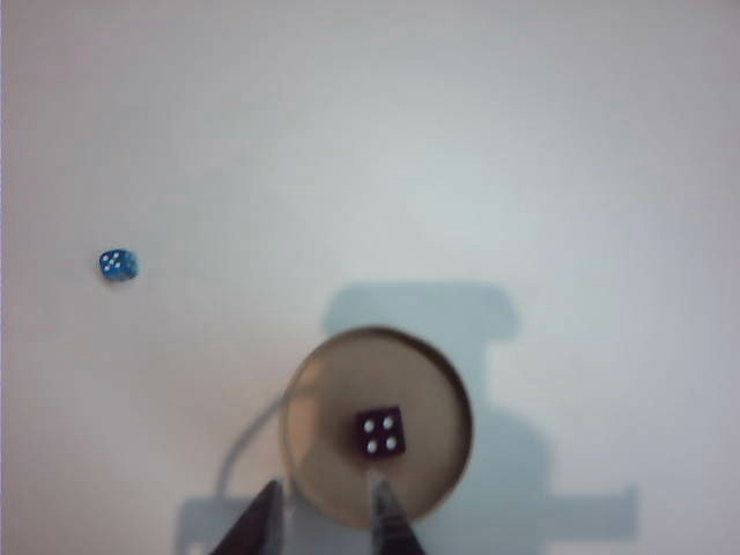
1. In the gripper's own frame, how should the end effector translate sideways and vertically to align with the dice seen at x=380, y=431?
9 millimetres to the right, 27 millimetres down
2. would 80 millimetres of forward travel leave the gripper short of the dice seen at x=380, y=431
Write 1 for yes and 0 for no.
0
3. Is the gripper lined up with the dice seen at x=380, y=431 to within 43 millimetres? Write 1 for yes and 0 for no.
1
